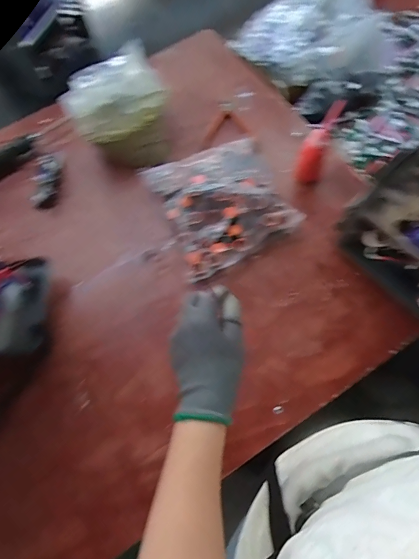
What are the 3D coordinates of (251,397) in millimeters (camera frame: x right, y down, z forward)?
(59, 167, 507)

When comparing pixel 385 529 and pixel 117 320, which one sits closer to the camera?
pixel 385 529

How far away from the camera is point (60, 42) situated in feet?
2.838

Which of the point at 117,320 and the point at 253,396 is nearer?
the point at 253,396

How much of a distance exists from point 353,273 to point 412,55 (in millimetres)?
668

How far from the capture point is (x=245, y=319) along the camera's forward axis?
553mm

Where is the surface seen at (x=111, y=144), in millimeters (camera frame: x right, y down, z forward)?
(-180, -248, 655)

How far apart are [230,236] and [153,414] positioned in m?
0.301

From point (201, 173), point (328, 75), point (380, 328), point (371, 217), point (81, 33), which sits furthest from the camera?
point (81, 33)

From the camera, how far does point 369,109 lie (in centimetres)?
81.2

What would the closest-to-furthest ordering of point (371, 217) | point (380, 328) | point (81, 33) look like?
1. point (371, 217)
2. point (380, 328)
3. point (81, 33)

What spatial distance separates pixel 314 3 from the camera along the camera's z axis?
2.601ft

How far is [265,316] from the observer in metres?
0.557

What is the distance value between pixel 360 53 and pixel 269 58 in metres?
0.215

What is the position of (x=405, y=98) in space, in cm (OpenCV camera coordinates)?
(44.6, -41.3, 81.3)

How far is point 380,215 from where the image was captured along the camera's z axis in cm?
47.2

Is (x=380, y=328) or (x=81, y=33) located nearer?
(x=380, y=328)

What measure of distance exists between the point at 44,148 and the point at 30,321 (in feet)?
1.231

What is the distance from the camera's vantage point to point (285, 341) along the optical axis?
1.791 ft

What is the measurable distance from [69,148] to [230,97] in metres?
0.341

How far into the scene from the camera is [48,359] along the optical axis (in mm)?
538

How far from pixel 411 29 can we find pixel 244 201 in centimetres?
73.9

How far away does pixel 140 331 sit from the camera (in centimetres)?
56.4
